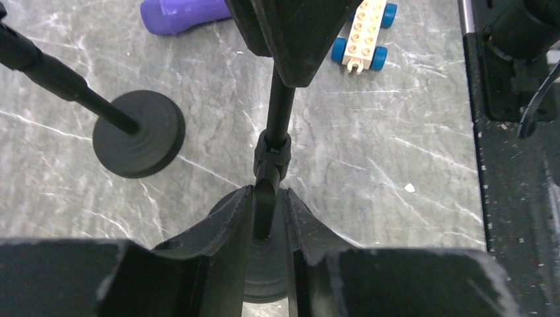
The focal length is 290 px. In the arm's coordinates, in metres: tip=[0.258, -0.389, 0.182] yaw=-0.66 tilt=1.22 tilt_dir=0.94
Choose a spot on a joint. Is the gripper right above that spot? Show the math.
Joint: pixel (272, 155)
Where the gripper would land: (267, 193)
Gap right in the picture ≈ 0.002 m
Gap up in the picture ≈ 0.022 m
Picture right, in the arm's axes = (cos(yaw), sin(yaw)) = (cos(-0.66), sin(-0.66)) = (0.790, -0.613)
Picture up, in the arm's axes = (-sin(yaw), cos(yaw)) = (0.613, 0.790)
Move = gap right · picture right + gap up · picture up = 0.002 · (0.790, -0.613) + 0.022 · (0.613, 0.790) = (0.015, 0.016) m
Goal = tip + move = (0.258, -0.389) + (0.015, 0.016) = (0.273, -0.373) m
Length of the move = √(0.015² + 0.016²) = 0.022 m
Lined up (within 0.02 m)? 0.022 ≥ 0.02, so no
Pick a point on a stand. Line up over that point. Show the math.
Stand: pixel (279, 112)
Where the gripper would land: (267, 193)
Gap right in the picture ≈ 0.007 m
Gap up in the picture ≈ 0.037 m
Picture right, in the arm's axes = (cos(yaw), sin(yaw)) = (cos(-0.66), sin(-0.66)) = (0.790, -0.613)
Picture up, in the arm's axes = (-sin(yaw), cos(yaw)) = (0.613, 0.790)
Move = gap right · picture right + gap up · picture up = 0.007 · (0.790, -0.613) + 0.037 · (0.613, 0.790) = (0.028, 0.025) m
Goal = tip + move = (0.258, -0.389) + (0.028, 0.025) = (0.286, -0.364) m
Length of the move = √(0.028² + 0.025²) = 0.038 m
Already lined up (within 0.02 m)? 0.038 ≥ 0.02, so no
